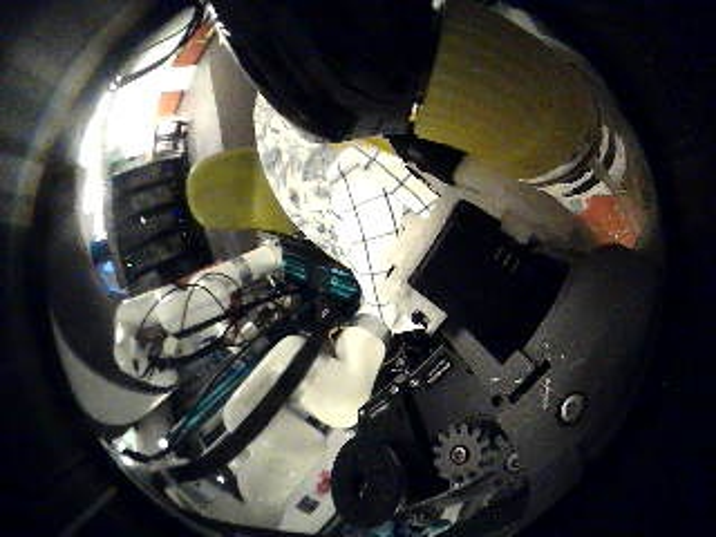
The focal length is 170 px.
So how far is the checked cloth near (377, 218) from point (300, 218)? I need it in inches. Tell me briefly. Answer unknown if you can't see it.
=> About 9.3 in.
